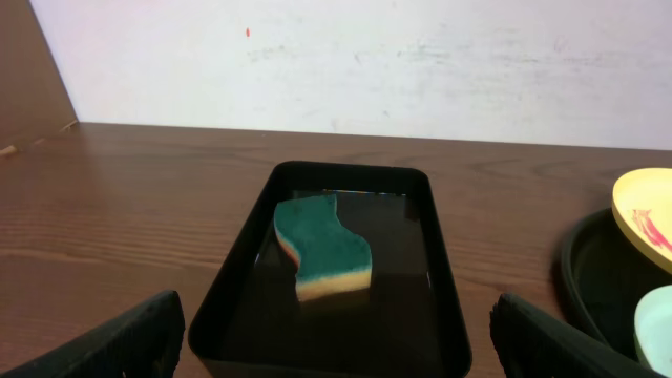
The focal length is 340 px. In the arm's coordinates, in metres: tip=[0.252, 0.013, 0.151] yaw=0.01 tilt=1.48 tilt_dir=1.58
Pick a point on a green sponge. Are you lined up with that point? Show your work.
Green sponge: pixel (330, 252)
Spot straight below the gripper: below the image
Offset right in the image ~ -0.004 m
Offset up in the image ~ 0.172 m
Image right, in the arm's axes = (cos(yaw), sin(yaw)) = (cos(0.01), sin(0.01)) = (1.000, 0.010)
Image up, in the arm's axes = (-sin(yaw), cos(yaw)) = (-0.010, 1.000)
Move = offset right * image right + offset up * image up = -0.004 * (1.000, 0.010) + 0.172 * (-0.010, 1.000) = (-0.006, 0.172) m
New position = tip + move = (0.252, 0.013) + (-0.006, 0.172) = (0.246, 0.185) m
Distance to move = sqrt((-0.006)**2 + 0.172**2) = 0.172 m
Lined up (within 0.02 m)? 0.172 >= 0.02, so no
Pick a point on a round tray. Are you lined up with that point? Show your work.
Round tray: pixel (610, 273)
Spot straight below the gripper: below the image
Offset right in the image ~ 0.271 m
Offset up in the image ~ 0.177 m
Image right, in the arm's axes = (cos(yaw), sin(yaw)) = (cos(0.01), sin(0.01)) = (1.000, 0.010)
Image up, in the arm's axes = (-sin(yaw), cos(yaw)) = (-0.010, 1.000)
Move = offset right * image right + offset up * image up = 0.271 * (1.000, 0.010) + 0.177 * (-0.010, 1.000) = (0.269, 0.180) m
New position = tip + move = (0.252, 0.013) + (0.269, 0.180) = (0.521, 0.193) m
Distance to move = sqrt(0.269**2 + 0.180**2) = 0.324 m
Lined up (within 0.02 m)? 0.324 >= 0.02, so no
